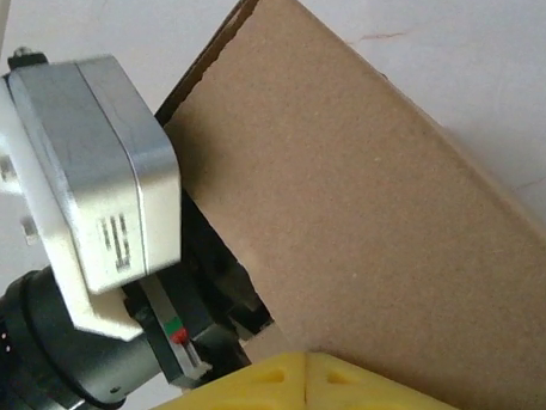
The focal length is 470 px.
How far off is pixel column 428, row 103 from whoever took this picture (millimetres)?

Roughly 239 millimetres.

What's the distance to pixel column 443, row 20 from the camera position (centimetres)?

Roughly 23.4 centimetres.

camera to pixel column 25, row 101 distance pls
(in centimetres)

Roughly 10.0 centimetres.

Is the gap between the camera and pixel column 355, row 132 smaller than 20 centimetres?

Yes.

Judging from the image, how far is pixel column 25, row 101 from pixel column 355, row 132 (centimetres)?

Roughly 6.9 centimetres.

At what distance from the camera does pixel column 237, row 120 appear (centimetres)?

Roughly 10.5 centimetres.

